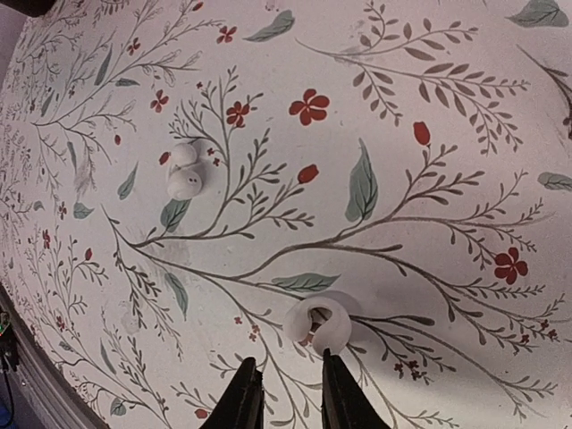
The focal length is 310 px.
Out of the spot at pixel 348,97 and the spot at pixel 56,327, the one further from the camera is the spot at pixel 56,327.
Out of the spot at pixel 167,37 and the spot at pixel 400,33, the one further from the camera is the spot at pixel 167,37.
Out of the spot at pixel 395,340 and the spot at pixel 201,156, the one further from the camera is the spot at pixel 201,156.
The range from the camera to the spot at pixel 382,361 is 4.4 inches.
A straight line from the spot at pixel 167,37 to the spot at pixel 400,33 would be 5.4 inches long.
The 3D distance between the spot at pixel 201,156 and the spot at pixel 395,340 comes to 4.8 inches.
